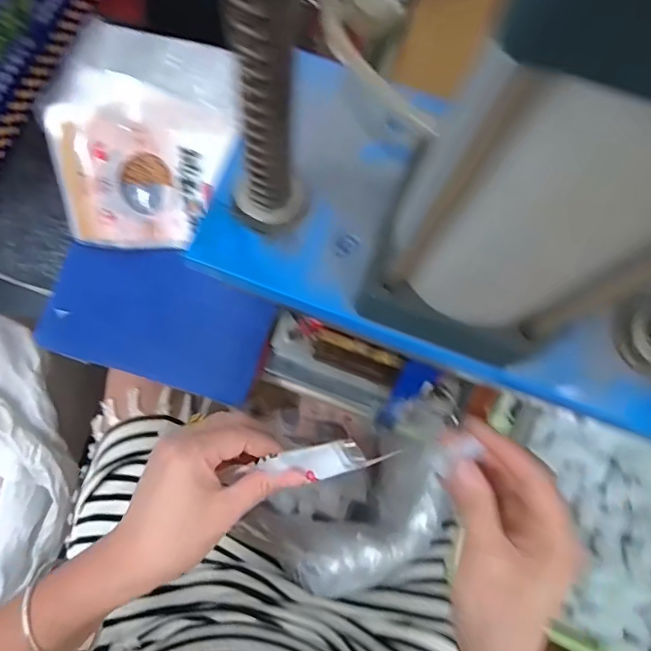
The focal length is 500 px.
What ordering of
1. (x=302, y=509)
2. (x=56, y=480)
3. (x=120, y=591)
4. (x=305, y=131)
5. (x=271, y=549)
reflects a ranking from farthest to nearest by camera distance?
(x=56, y=480) → (x=302, y=509) → (x=271, y=549) → (x=120, y=591) → (x=305, y=131)

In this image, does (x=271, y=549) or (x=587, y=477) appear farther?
(x=271, y=549)

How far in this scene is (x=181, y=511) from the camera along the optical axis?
10.65 inches

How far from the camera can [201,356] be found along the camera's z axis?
42.5cm

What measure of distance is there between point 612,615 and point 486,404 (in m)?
0.184

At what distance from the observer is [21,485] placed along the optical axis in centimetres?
72.7

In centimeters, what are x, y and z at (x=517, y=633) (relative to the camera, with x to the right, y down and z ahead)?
(9.8, 16.2, 26.2)

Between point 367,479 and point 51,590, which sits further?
point 367,479

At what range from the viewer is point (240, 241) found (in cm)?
23.0

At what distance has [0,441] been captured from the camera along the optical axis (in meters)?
0.702

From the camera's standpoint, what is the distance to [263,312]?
17.34 inches

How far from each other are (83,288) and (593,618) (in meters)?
0.493

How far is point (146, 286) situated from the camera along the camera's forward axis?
0.422m

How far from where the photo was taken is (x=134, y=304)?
41.7 centimetres

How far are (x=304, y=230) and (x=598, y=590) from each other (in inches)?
14.86

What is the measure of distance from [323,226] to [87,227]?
0.289 meters

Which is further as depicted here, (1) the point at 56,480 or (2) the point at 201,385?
(1) the point at 56,480

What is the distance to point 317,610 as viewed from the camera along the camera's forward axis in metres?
0.492

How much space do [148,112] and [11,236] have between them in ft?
0.622

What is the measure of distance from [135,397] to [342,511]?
0.997ft

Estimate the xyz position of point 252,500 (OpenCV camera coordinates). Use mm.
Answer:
(-47, 109, 298)

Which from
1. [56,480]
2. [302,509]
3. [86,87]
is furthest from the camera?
[56,480]

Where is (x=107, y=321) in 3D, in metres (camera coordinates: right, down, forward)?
(-0.191, -0.002, 0.416)
